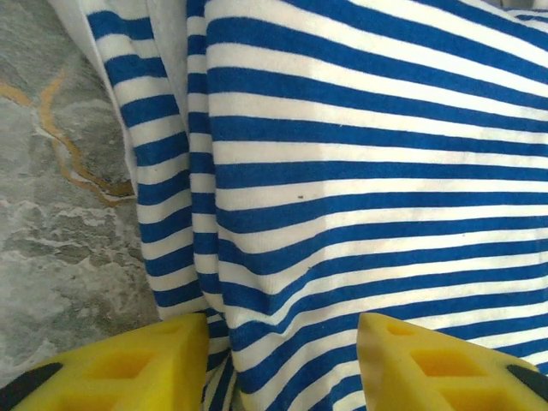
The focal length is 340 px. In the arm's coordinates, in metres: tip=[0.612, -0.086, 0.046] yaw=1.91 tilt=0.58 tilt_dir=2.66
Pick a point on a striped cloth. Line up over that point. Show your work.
Striped cloth: pixel (342, 170)
Spot straight below the gripper: (282, 332)
Gap right in the image: about 0.012 m
Gap up in the image: about 0.045 m
Image right, in the arm's axes = (cos(yaw), sin(yaw)) = (cos(1.91), sin(1.91)) = (-0.333, 0.943)
Image up, in the arm's axes = (-sin(yaw), cos(yaw)) = (-0.943, -0.333)
Move = gap right * image right + gap up * image up = 0.012 * (-0.333, 0.943) + 0.045 * (-0.943, -0.333) = (-0.046, -0.004) m
Goal = tip + move = (0.612, -0.086) + (-0.046, -0.004) = (0.566, -0.090) m
Distance to move = sqrt((-0.046)^2 + (-0.004)^2) = 0.046 m
Lined up to begin with (within 0.02 m)? 0.046 >= 0.02, so no
